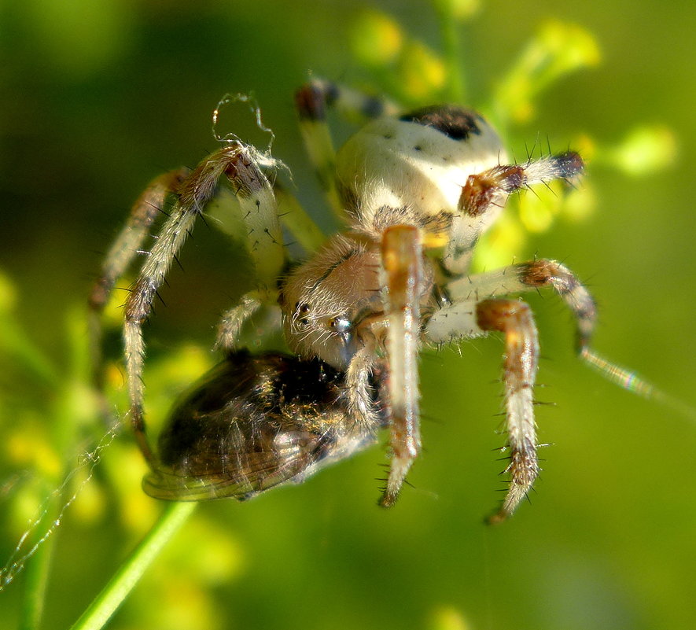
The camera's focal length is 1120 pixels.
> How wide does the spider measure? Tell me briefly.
Looks like 1.3 cm.
